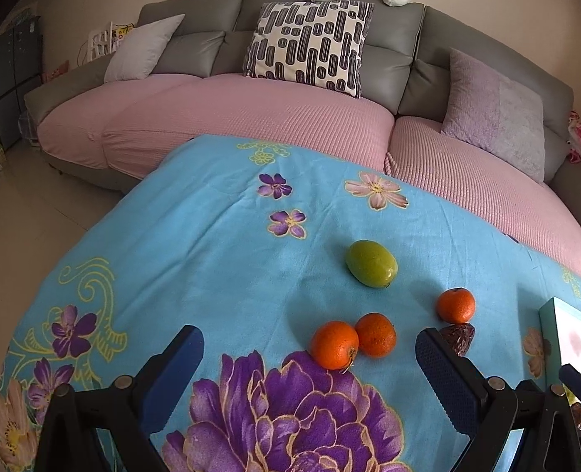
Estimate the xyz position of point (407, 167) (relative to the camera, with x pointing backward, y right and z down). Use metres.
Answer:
(-0.435, 0.219, -0.133)

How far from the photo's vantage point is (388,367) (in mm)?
169

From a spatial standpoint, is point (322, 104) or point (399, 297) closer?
point (399, 297)

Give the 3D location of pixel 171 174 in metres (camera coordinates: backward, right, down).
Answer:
(-0.295, -0.152, -0.080)

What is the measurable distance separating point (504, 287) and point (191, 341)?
13.28 inches

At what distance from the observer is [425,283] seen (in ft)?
0.751

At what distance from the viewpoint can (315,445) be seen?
0.123 metres

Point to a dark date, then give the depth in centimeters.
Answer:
[459,337], 16.4 centimeters

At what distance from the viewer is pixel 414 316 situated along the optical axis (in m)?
0.203

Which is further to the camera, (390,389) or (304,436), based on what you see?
(390,389)

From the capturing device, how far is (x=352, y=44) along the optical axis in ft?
2.020

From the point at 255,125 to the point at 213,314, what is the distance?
0.378m

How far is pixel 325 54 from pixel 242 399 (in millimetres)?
816

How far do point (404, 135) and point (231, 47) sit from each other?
2.646 ft

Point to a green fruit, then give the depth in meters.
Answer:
(371, 269), 0.209 meters

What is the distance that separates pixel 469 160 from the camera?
0.476 m

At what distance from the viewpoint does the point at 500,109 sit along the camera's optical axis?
49.4 cm

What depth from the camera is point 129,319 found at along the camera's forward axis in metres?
0.164

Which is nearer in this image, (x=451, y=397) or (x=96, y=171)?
(x=451, y=397)
